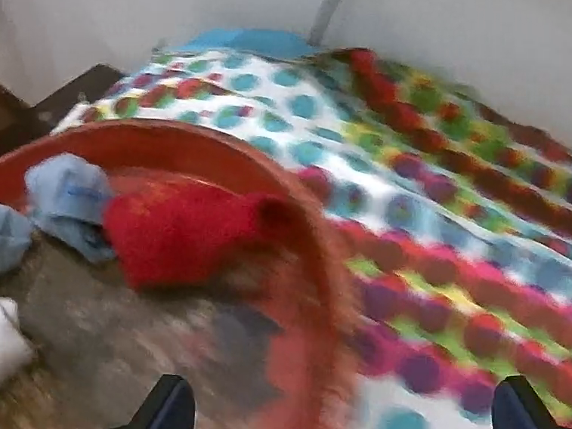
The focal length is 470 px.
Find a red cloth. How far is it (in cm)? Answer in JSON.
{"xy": [170, 234], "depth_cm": 22.3}
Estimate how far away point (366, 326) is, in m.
0.256
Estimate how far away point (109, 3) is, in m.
0.563
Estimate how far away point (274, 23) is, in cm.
42.2
